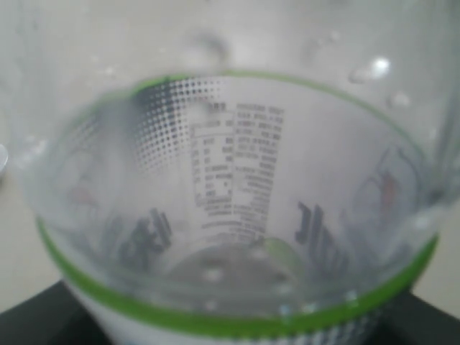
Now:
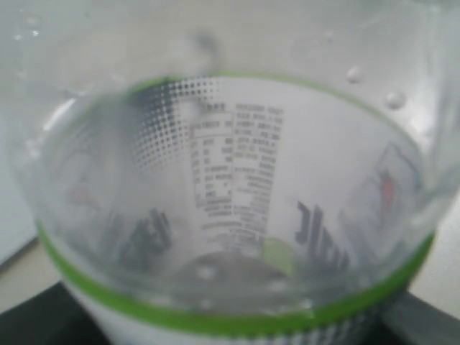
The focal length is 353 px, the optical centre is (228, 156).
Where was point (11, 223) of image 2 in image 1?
out of view
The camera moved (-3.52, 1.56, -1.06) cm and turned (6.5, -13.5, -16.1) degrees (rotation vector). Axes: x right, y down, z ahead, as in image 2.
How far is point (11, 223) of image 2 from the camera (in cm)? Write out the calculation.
Same point in image 1: out of view, so can't triangulate
Depth by eye ≈ 25.8 cm
